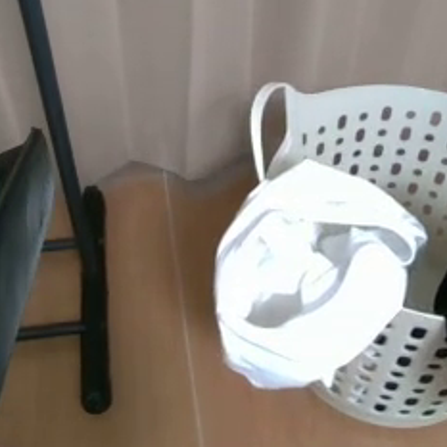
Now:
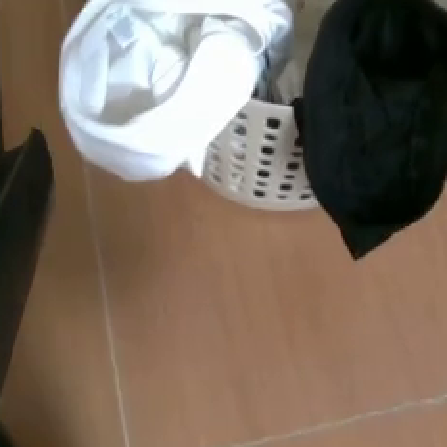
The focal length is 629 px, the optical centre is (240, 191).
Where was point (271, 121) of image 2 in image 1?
[417, 331]
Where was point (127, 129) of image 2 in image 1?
[277, 333]
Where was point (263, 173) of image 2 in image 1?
[392, 386]
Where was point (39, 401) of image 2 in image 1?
out of view
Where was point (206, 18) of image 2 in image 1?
[352, 228]
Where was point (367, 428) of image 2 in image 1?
out of view
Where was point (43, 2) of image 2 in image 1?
[151, 209]
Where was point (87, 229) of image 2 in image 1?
[191, 438]
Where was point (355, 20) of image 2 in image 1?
out of view
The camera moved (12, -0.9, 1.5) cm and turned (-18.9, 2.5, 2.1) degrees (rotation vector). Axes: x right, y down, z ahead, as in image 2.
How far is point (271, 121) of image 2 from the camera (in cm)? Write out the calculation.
Match in image 1: (417, 331)
Lens distortion: small
With the camera's turn undone = (417, 331) rotated by (18.9, -2.5, -2.1) degrees = (386, 115)
Disparity in x = 386 - 271 = 115 px
Pixels from centre = 386 - 240 = 146 px
Depth = (focal length * move right - pixels from centre * move ahead) / disparity = (629 * 12 - 146 * 1.5) / 115 = (7548 - 219) / 115 = 7329 / 115 = 63.7 cm
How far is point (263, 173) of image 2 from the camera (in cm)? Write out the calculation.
Match in image 1: (392, 386)
Lens distortion: small
With the camera's turn undone = (392, 386) rotated by (18.9, -2.5, -2.1) degrees = (360, 167)
Disparity in x = 360 - 263 = 97 px
Pixels from centre = 360 - 240 = 120 px
Depth = (focal length * move right - pixels from centre * move ahead) / disparity = (629 * 12 - 120 * 1.5) / 97 = (7548 - 180) / 97 = 7368 / 97 = 76.0 cm
